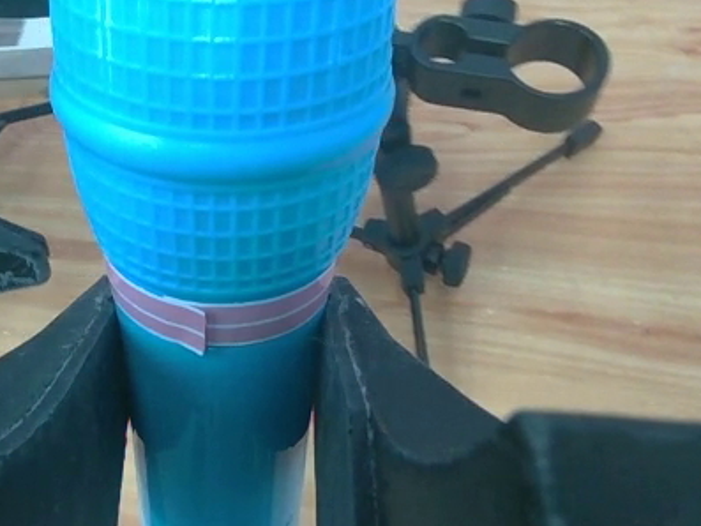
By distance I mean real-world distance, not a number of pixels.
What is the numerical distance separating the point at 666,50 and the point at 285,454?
393mm

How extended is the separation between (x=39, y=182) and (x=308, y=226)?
1.376 feet

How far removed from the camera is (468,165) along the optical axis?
16.82 inches

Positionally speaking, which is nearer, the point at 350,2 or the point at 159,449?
the point at 350,2

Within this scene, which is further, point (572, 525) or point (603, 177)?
point (603, 177)

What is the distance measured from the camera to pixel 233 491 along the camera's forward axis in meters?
0.125

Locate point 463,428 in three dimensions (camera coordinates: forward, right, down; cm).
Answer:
(7.8, 1.1, 1.6)

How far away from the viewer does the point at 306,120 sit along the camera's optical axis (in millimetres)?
83

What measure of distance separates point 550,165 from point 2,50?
358 mm

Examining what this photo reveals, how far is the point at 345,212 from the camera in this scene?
0.098 m

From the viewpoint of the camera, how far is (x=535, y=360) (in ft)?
1.258

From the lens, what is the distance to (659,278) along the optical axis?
0.392 m

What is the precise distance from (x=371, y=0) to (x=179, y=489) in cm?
8.5

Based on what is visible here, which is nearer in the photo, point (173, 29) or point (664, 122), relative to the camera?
point (173, 29)

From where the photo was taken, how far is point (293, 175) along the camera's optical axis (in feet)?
0.284

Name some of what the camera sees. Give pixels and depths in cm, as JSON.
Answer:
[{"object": "light blue microphone", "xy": [218, 48], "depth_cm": 7.6}]

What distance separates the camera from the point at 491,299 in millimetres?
398

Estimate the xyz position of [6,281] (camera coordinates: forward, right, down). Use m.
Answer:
(0.142, -0.068, 0.004)
